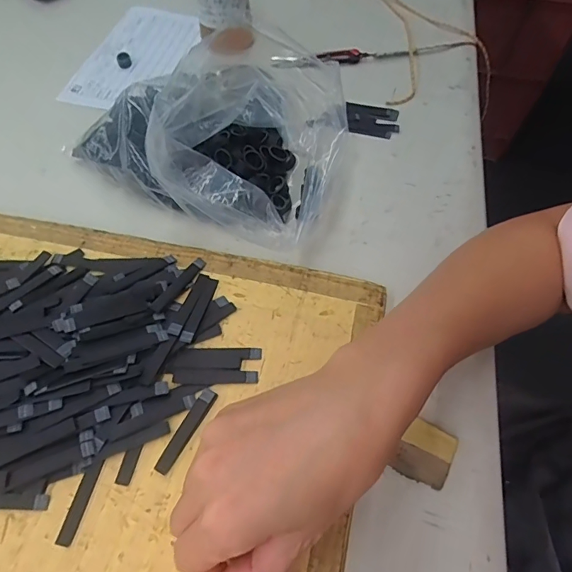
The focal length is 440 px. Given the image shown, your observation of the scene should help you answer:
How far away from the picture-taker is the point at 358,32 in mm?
655

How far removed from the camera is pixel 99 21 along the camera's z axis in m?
0.648

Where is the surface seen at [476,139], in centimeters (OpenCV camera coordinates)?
(19.5, -15.0, 45.4)

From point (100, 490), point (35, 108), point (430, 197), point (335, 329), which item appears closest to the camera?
point (100, 490)

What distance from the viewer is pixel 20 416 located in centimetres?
29.4

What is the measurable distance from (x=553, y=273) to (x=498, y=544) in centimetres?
17.5

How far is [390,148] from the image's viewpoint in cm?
46.3

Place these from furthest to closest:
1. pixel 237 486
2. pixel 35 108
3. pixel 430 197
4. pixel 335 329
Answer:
pixel 35 108 → pixel 430 197 → pixel 335 329 → pixel 237 486

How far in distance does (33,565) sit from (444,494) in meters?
0.256

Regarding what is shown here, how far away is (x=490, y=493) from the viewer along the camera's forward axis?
29.0 cm

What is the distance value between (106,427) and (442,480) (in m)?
0.225

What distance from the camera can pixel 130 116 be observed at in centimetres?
39.6

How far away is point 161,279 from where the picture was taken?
35.4 cm

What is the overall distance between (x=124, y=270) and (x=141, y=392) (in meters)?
0.108

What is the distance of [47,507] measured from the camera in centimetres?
27.7

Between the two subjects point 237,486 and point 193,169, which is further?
point 193,169

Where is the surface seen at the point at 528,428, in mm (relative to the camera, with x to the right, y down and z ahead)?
(245, 144, 448)

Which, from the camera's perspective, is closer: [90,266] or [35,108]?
[90,266]

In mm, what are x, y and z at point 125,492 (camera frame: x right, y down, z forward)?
(-102, 131, 282)

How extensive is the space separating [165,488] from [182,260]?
0.578 feet

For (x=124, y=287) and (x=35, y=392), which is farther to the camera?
(x=124, y=287)

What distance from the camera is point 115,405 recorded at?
0.303 m

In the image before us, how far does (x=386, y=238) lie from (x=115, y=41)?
44.7 cm
